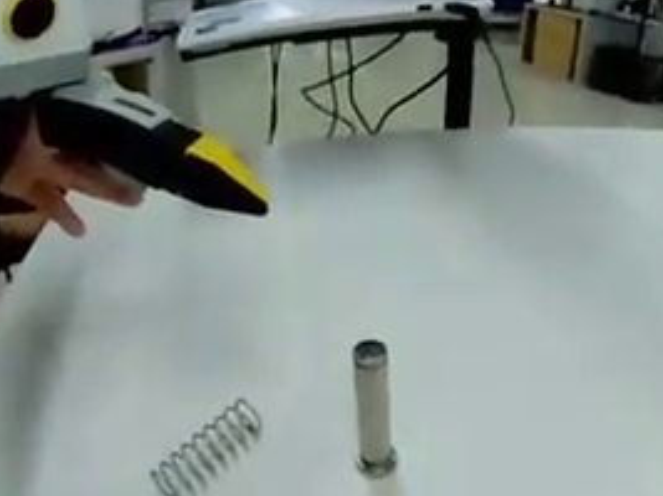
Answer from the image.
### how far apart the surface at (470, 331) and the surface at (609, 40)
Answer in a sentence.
Measured in 3D, the distance from the surface at (470, 331) to the surface at (609, 40) is 4.95 meters.

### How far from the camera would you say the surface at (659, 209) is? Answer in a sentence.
Along the camera's viewing axis, the surface at (659, 209) is 0.39 meters out.

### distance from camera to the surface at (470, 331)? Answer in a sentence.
The surface at (470, 331) lies at roughly 0.26 meters from the camera.

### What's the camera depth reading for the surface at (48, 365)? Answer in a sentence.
From the viewpoint of this photo, the surface at (48, 365) is 0.27 meters away.

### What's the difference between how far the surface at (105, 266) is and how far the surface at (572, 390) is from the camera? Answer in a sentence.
Behind the surface at (572, 390), at a greater camera distance, sits the surface at (105, 266), by 0.14 meters.

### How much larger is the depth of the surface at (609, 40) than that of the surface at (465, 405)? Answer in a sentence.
Subtracting the depth of the surface at (465, 405) from that of the surface at (609, 40) gives 3.89 meters.

